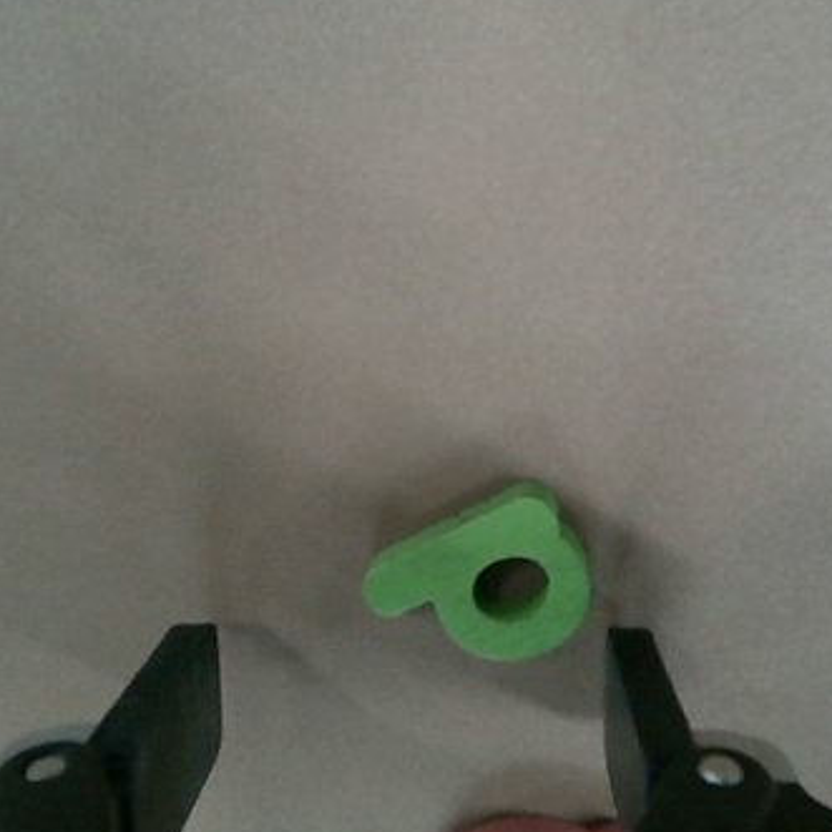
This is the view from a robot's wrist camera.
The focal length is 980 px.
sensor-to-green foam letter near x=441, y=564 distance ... 14.6 cm
